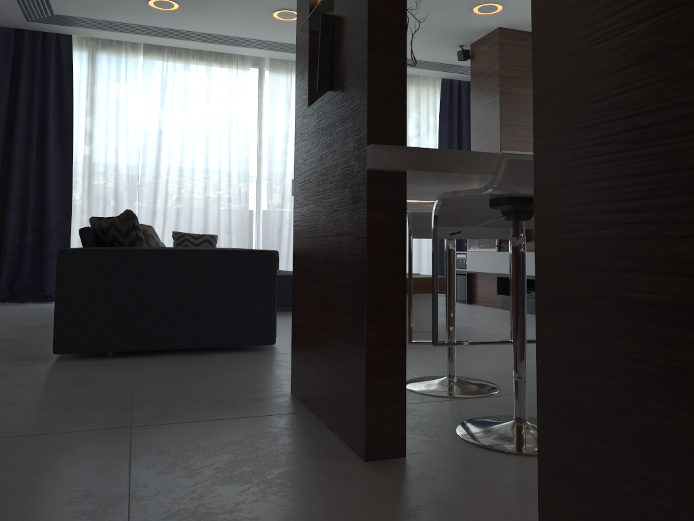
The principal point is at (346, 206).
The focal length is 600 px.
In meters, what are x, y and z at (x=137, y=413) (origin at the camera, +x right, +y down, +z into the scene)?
(-0.64, 0.63, 1.83)

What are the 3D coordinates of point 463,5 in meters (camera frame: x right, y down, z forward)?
(0.97, -1.68, 5.01)

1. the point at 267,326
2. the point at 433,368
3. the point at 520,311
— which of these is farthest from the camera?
the point at 267,326

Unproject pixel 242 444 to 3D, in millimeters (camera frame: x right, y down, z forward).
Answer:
(-269, 613, 1550)

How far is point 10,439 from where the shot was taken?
1571 mm

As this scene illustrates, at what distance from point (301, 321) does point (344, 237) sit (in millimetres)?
514

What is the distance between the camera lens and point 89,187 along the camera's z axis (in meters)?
5.79

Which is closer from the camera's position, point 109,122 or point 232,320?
point 232,320

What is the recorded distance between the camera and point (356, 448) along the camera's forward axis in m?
1.48

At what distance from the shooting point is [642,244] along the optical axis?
26.1 inches

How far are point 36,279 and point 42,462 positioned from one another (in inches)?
187

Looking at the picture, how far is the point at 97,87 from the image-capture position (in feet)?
19.4

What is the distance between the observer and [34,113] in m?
5.64

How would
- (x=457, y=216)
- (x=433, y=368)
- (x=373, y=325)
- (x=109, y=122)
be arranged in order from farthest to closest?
1. (x=109, y=122)
2. (x=433, y=368)
3. (x=457, y=216)
4. (x=373, y=325)

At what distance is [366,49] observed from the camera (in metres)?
1.51

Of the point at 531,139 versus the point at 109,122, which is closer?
the point at 531,139

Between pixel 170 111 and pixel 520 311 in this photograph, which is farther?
pixel 170 111

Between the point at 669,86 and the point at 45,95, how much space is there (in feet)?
19.9

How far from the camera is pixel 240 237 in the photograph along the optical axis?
6.30m

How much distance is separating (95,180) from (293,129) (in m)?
2.07

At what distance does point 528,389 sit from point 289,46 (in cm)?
463

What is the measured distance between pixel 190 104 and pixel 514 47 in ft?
10.7

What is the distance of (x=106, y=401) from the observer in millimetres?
1962
